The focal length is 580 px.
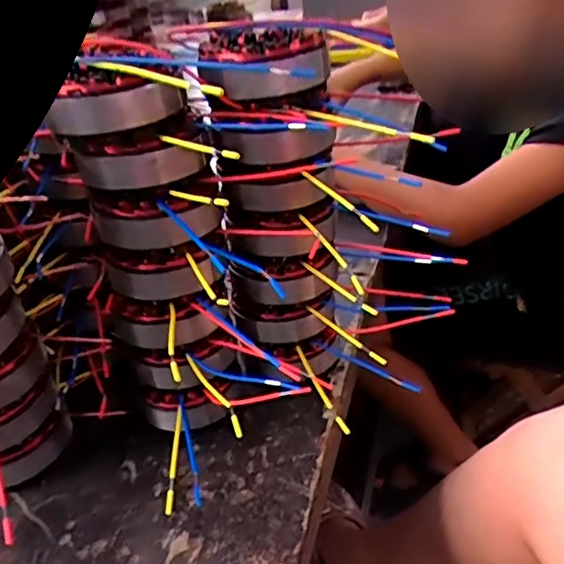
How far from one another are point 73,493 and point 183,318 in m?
0.151

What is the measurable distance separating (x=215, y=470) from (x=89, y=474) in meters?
0.095

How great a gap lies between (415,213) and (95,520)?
1.758 ft

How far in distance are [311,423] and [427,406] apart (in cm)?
46.7

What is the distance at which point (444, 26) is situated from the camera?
0.983 metres

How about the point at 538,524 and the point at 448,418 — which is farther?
the point at 448,418

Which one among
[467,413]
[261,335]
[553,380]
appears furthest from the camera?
[467,413]

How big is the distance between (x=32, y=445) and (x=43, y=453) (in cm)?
1.8

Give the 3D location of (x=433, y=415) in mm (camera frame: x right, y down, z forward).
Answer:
(230, 203, 881)

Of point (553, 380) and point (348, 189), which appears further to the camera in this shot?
point (553, 380)

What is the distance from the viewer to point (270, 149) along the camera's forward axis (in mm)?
390

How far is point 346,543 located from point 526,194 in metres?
0.465

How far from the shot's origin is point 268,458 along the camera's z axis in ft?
1.403

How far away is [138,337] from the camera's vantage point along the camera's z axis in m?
0.419

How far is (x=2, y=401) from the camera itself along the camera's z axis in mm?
382

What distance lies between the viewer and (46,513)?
1.330 feet

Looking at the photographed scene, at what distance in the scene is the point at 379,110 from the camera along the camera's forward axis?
1.066 m

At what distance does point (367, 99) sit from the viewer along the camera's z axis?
1053 millimetres

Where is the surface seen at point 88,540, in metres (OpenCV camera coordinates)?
(-0.128, 0.171, 0.383)

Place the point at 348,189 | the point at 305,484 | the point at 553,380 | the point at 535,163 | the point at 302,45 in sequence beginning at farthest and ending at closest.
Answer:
the point at 553,380
the point at 348,189
the point at 535,163
the point at 305,484
the point at 302,45

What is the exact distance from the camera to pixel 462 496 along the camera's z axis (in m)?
0.495

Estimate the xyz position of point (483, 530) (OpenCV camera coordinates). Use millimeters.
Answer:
(167, 205, 479)

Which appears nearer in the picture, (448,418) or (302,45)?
(302,45)
